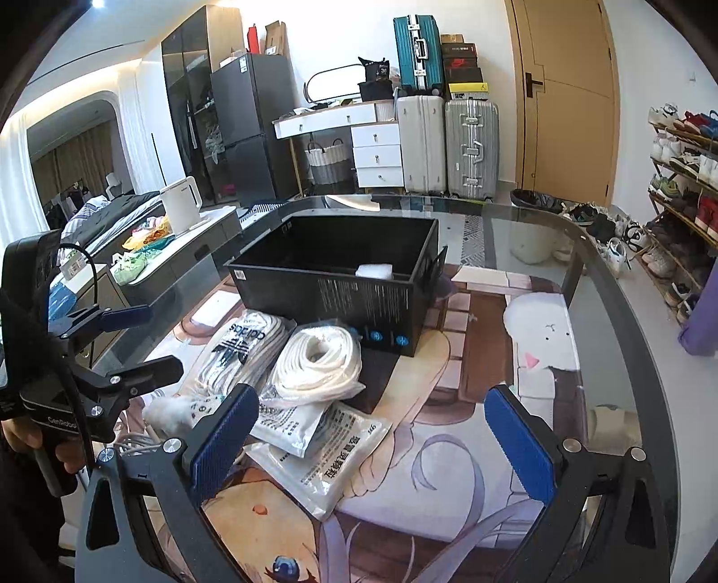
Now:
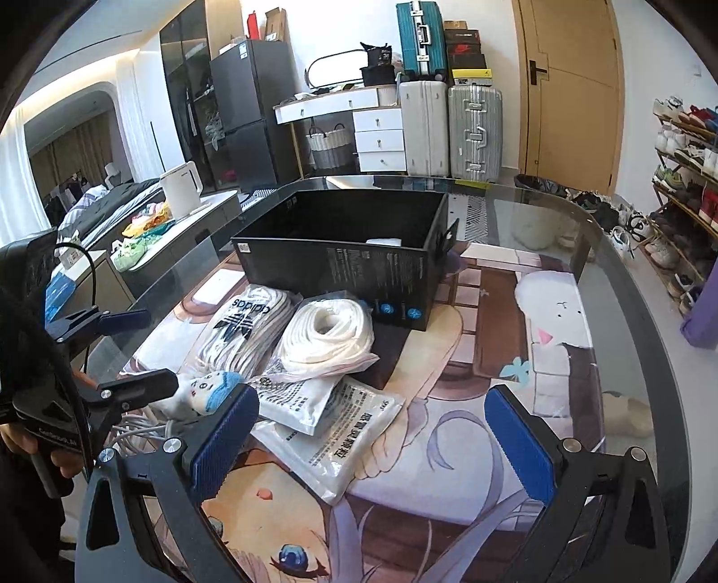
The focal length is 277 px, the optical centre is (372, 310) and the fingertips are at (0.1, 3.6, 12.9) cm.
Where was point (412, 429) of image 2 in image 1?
[398, 451]
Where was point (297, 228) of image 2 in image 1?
[292, 252]
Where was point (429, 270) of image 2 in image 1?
[414, 302]
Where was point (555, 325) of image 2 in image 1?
[542, 348]
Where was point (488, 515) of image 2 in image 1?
[469, 533]
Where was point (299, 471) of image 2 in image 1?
[292, 489]
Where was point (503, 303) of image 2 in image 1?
[491, 327]
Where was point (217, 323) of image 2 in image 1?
[215, 346]
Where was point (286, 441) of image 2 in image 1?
[279, 462]
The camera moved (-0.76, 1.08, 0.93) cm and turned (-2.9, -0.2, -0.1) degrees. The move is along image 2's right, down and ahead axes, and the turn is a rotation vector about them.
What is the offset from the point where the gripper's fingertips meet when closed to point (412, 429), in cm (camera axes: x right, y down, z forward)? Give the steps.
In image 1: (398, 451)
Lens distortion: small
Without the rotation = (398, 451) rotated by (2.9, 0.2, 0.1) degrees = (398, 434)
Parallax in x = 398 - 412 = -14 px
Pixels from centre = 398 - 372 = 26 px
Depth = (focal length × move right - pixels from centre × move ahead) / parallax = (277 × (-0.76) - 26 × 0.93) / (-14) = (-210.52 - 24.18) / (-14) = -234.7 / (-14) = 16.8 cm
Right of the camera ≈ 2.6 cm
Down from the camera ≈ 7.8 cm
From the fingertips = (right, down, depth) - fingertips = (2.6, 7.8, 16.8) - (0.1, 3.6, 12.9) = (2.5, 4.2, 3.9) cm
Between the fingers? no
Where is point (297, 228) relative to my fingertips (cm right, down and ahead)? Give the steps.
In image 1: (292, 252)
Lens distortion: small
Without the rotation = (292, 252) rotated by (2.9, 0.2, 0.1) degrees = (292, 237)
Parallax in y = 237 - 228 = 9 px, too small to triangulate
Depth ≈ 31.0 cm
Right of the camera ≈ -8.9 cm
Down from the camera ≈ -9.8 cm
From the fingertips = (right, down, depth) - fingertips = (-8.9, -9.8, 31.0) - (0.1, 3.6, 12.9) = (-9.0, -13.4, 18.1) cm
Between the fingers? no
